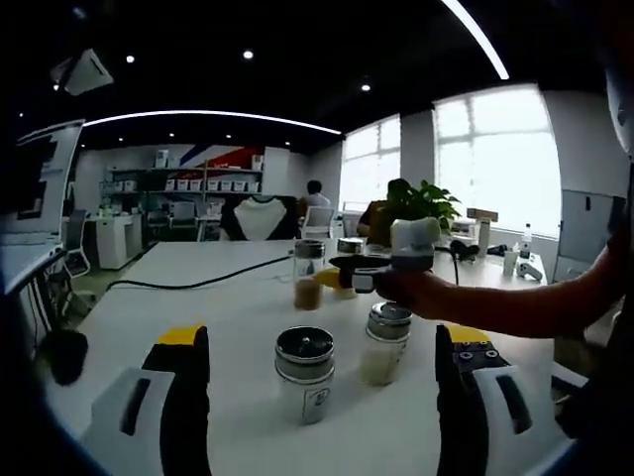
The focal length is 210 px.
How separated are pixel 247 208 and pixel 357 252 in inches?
37.30

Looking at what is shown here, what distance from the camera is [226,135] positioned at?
170.65 inches

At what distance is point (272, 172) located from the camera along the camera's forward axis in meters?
5.009

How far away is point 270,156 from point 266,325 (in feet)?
17.521

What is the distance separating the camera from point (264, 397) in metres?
0.156

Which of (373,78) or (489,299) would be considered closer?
(489,299)

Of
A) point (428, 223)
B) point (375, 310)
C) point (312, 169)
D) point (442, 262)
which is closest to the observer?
point (375, 310)

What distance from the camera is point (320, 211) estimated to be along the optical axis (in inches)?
109.90

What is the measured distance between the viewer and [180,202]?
3.525 meters

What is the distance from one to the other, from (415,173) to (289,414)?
310.3 cm

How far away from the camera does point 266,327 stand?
29.1cm

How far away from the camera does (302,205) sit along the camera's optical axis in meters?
2.970

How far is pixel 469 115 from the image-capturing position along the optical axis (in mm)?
1855

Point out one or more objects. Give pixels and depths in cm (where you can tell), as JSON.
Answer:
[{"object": "dark mouse", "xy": [59, 352]}, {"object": "black cable", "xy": [188, 287]}, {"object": "white-filled bottle", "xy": [384, 344], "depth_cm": 17.3}, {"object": "potted plant", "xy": [421, 203], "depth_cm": 91.4}, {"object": "brown bottle", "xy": [308, 275], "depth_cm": 35.5}, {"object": "labelled dark-lidded bottle", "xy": [304, 375], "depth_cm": 11.8}]

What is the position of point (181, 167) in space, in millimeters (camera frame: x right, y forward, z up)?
(-3389, 3909, 1658)

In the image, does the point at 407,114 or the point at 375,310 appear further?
the point at 407,114

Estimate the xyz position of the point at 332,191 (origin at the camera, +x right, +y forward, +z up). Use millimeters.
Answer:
(190, 4744, 1039)

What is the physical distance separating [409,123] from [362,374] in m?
3.407
